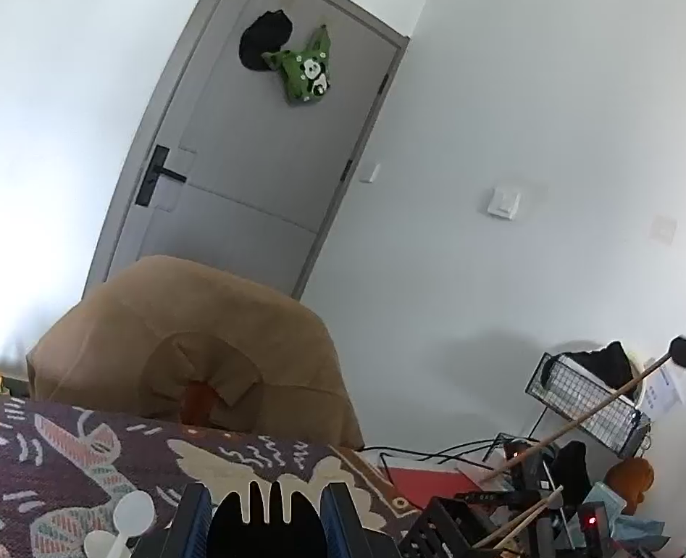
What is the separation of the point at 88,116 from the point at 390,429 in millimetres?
1479

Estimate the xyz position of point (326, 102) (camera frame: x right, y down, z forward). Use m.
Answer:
(-0.043, -0.752, 1.793)

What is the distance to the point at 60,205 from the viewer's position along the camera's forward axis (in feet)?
4.46

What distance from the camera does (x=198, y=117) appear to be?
154.9 centimetres

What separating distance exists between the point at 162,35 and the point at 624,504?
1866 millimetres

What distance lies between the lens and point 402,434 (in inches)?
50.08

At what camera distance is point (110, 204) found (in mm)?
1461

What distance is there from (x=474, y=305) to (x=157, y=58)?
1.35 meters

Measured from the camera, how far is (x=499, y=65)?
1413mm

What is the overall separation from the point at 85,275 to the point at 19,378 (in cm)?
51.5

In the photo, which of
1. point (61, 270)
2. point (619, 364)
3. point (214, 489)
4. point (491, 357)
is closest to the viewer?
point (214, 489)

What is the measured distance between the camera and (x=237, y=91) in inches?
62.76

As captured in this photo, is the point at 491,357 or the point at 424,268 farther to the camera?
the point at 424,268

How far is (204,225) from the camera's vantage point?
168.0cm

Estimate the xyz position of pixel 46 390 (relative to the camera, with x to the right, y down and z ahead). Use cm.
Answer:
(-47.0, 16.1, 58.1)

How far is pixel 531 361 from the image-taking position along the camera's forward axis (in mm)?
1034

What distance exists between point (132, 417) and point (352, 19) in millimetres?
1848

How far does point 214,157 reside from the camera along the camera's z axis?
63.96 inches

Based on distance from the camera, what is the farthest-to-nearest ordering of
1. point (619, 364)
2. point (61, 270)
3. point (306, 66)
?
point (306, 66)
point (61, 270)
point (619, 364)

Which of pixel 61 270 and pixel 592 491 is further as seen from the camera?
pixel 61 270

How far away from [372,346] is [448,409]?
40.0 cm

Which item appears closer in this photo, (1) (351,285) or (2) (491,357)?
(2) (491,357)

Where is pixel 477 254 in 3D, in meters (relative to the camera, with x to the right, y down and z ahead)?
(0.398, -0.084, 1.284)
